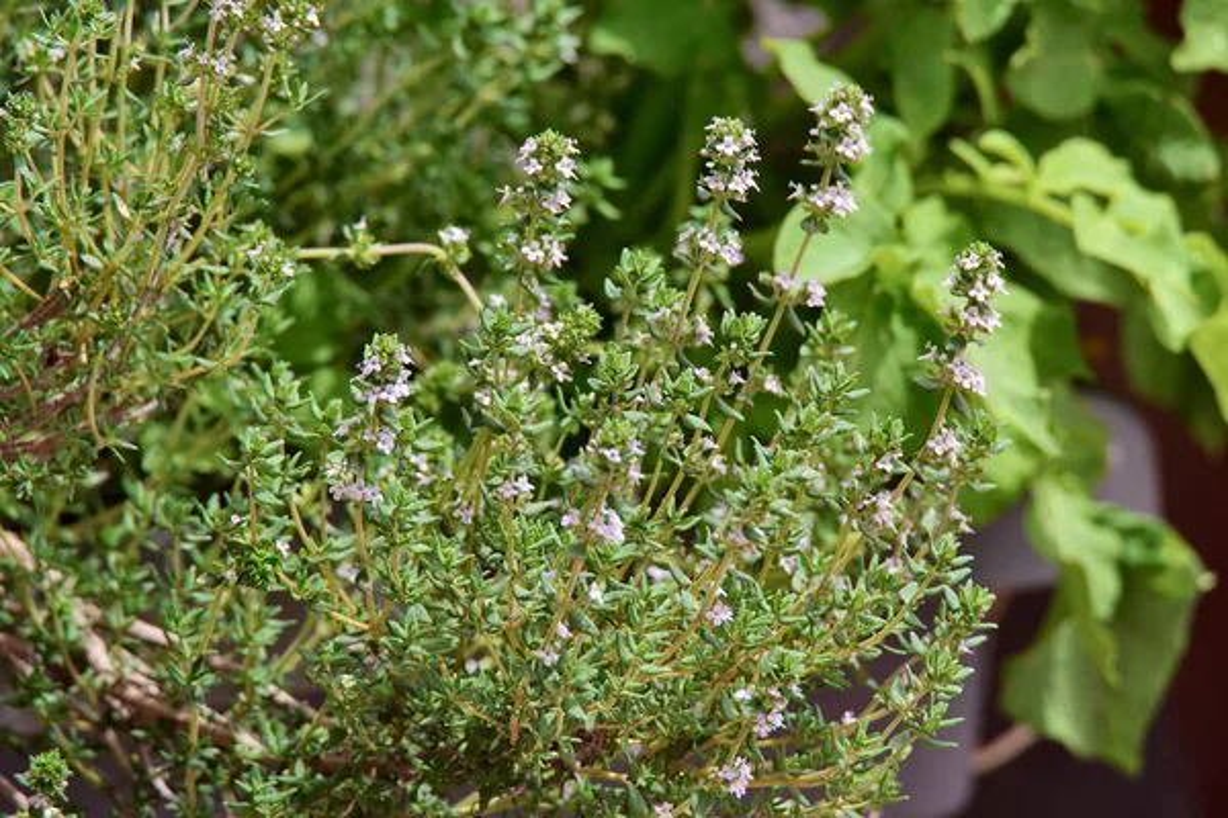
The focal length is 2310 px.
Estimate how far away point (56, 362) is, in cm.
59.7
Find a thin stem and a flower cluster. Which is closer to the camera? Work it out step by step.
Thin stem: at (373, 250), depth ≈ 60.6 cm
Flower cluster: at (967, 317), depth ≈ 54.3 cm
Depths: 54.3 < 60.6
Closer to the camera: flower cluster
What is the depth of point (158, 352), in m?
0.588
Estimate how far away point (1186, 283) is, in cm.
76.6
